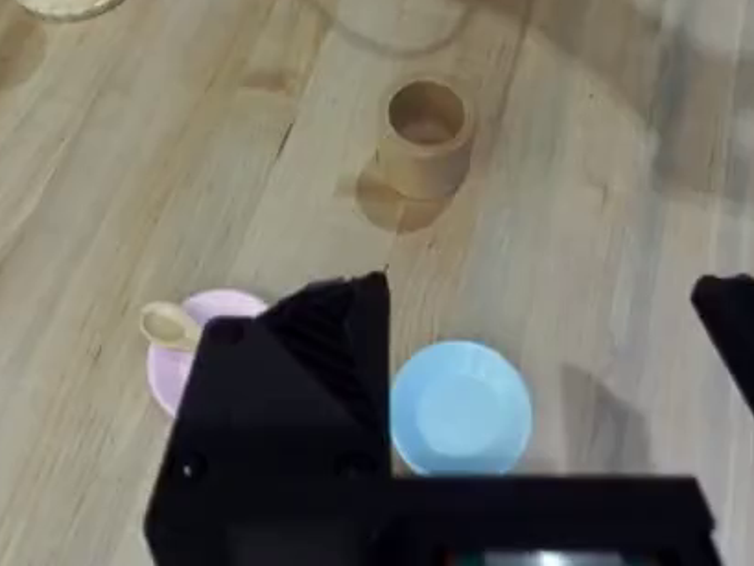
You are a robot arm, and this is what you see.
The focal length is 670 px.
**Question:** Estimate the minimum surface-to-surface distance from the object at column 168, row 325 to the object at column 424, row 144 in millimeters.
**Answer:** 138 millimeters

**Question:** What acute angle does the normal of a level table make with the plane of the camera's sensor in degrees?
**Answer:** 71°

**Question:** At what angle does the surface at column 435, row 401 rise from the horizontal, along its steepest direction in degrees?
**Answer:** 4°

